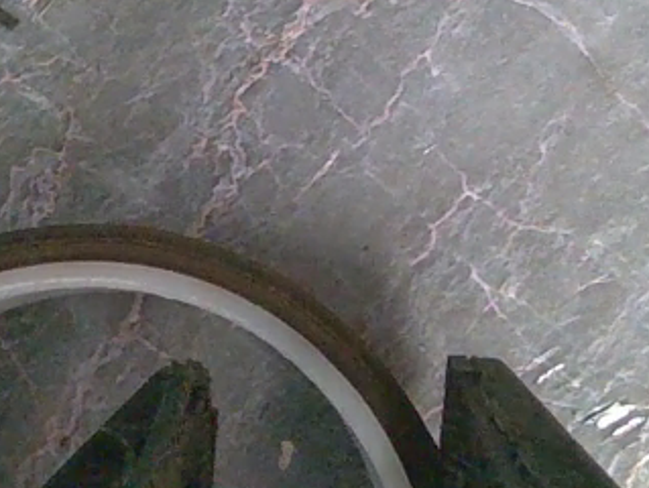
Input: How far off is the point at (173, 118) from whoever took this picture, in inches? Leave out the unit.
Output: 4.5
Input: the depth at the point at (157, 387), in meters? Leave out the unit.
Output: 0.087
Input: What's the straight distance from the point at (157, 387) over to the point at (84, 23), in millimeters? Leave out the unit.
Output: 59
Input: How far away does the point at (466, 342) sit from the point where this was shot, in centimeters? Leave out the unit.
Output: 11.1
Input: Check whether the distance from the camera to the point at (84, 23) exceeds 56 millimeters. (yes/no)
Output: yes
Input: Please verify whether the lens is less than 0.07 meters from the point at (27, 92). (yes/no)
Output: no
